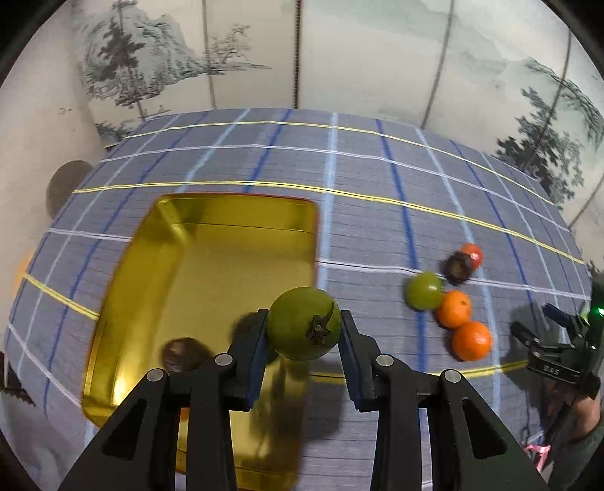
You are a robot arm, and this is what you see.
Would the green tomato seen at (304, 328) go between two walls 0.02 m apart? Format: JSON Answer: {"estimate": false}
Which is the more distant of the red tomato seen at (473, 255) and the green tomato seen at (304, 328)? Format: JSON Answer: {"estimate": "red tomato"}
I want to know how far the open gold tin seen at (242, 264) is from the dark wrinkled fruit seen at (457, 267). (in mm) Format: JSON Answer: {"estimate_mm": 225}
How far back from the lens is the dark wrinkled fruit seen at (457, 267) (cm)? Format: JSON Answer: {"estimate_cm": 20.7}
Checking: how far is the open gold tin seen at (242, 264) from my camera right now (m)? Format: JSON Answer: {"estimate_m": 0.225}
